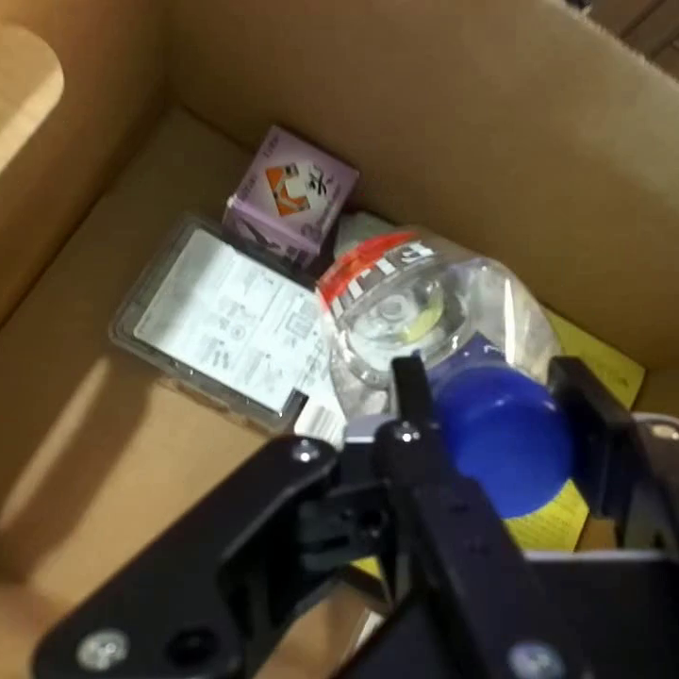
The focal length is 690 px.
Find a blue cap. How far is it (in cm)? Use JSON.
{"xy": [505, 432], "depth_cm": 15.1}
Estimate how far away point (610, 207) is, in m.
0.348
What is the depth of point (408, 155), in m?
0.392
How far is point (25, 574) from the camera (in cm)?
40.1
